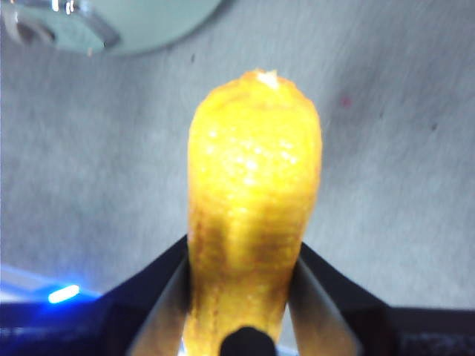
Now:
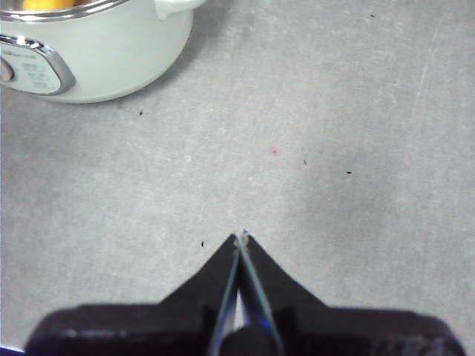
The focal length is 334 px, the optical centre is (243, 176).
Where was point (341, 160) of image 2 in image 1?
[428, 109]
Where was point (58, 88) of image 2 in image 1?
[102, 48]
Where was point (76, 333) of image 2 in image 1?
on the gripper
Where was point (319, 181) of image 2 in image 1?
[398, 136]
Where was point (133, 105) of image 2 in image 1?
[183, 48]
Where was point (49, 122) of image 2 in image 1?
[98, 76]
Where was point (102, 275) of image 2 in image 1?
[170, 235]
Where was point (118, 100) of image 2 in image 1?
[166, 44]
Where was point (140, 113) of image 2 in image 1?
[192, 58]
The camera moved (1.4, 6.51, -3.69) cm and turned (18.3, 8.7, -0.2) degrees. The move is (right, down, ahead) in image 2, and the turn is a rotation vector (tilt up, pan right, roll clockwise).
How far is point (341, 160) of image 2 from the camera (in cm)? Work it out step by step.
Match in image 1: (428, 109)
Lens distortion: small
With the camera's turn undone = (428, 109) rotated by (-18.3, -8.7, 0.2) degrees = (365, 218)
Parallax in y = 218 − 160 = 58 px
Pixels from centre = 218 − 176 = 42 px
Depth = (focal length × move down − pixels from centre × move ahead) ÷ parallax = (334 × 6.51 − 42 × (-3.69)) ÷ 58 = (2174.34 − (-154.98)) ÷ 58 = 2329.32 ÷ 58 = 40.2 cm
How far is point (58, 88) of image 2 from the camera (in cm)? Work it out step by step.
Match in image 1: (102, 48)
Lens distortion: small
With the camera's turn undone = (102, 48) rotated by (-18.3, -8.7, 0.2) degrees = (50, 155)
Parallax in y = 155 − 88 = 67 px
Pixels from centre = 155 − 176 = -21 px
Depth = (focal length × move down − pixels from centre × move ahead) ÷ parallax = (334 × 6.51 − (-21) × (-3.69)) ÷ 67 = (2174.34 − 77.49) ÷ 67 = 2096.85 ÷ 67 = 31.3 cm
